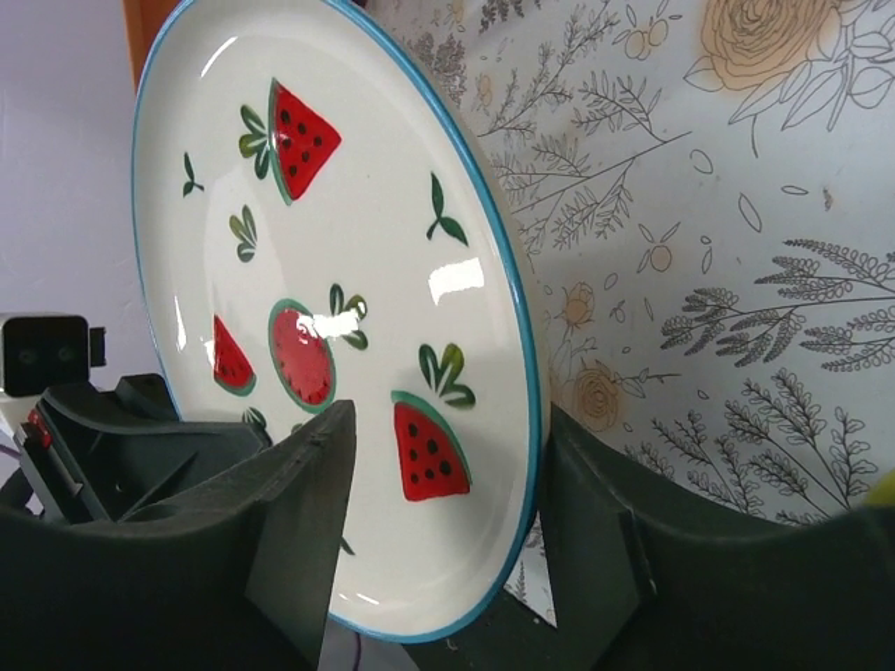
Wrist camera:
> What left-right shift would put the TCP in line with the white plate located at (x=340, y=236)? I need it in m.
left: 0.031 metres
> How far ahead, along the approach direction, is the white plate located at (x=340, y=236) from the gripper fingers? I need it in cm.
4.7 centimetres
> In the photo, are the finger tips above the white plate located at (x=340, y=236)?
no
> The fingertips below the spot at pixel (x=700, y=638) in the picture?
no
